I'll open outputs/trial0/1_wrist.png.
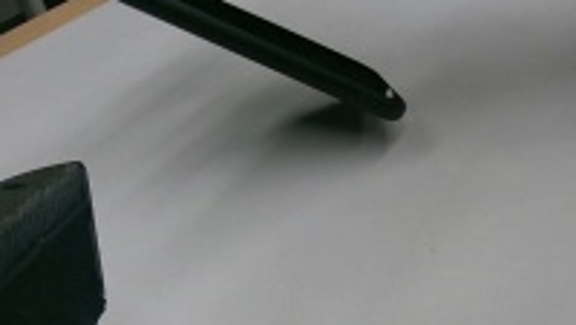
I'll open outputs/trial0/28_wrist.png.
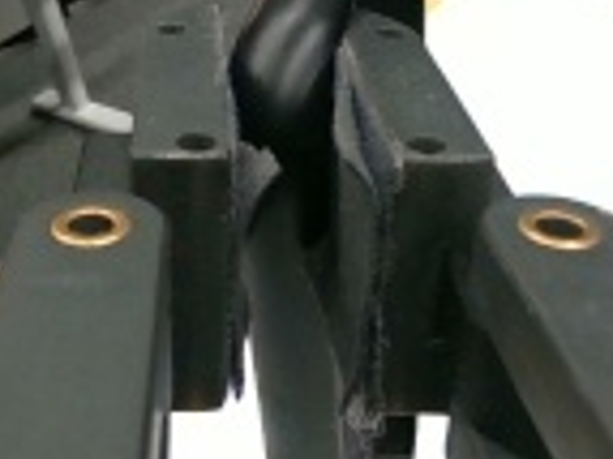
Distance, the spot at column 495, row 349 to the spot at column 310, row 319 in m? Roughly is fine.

0.04 m

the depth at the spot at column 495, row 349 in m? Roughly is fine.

0.08 m

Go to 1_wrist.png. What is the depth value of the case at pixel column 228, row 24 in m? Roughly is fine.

0.31 m

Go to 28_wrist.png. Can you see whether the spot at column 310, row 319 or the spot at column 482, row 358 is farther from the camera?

The spot at column 310, row 319

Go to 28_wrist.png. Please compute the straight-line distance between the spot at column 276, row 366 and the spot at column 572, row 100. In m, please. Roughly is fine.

0.50 m

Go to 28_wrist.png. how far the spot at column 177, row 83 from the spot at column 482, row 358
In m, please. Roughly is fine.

0.04 m

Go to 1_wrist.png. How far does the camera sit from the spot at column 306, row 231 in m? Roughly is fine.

0.28 m

